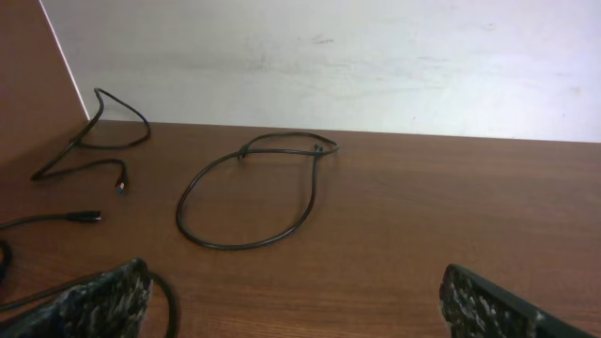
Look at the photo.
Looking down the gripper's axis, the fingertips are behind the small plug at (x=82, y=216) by 24.2 centimetres.
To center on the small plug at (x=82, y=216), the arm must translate left.
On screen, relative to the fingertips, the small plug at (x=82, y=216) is higher.
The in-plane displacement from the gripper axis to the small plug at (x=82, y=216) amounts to 27.4 centimetres left and 14.6 centimetres down.
